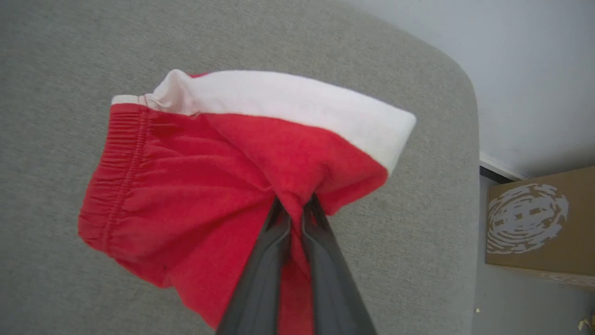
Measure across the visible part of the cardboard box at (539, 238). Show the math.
Physical size ≈ 24.6 cm
Endpoints: (539, 177), (539, 277)
Size in pixels = 277 - 177 = 100 px
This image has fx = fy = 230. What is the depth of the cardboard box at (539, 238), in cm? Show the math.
Distance from the camera = focal length × physical size / size in pixels = 230 × 24.6 / 100 = 56.6 cm
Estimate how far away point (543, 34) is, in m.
0.320
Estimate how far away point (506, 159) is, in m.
0.607
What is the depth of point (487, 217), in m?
0.684
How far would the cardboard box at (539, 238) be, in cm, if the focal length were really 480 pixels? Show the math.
Distance from the camera = focal length × physical size / size in pixels = 480 × 24.6 / 100 = 118.1 cm
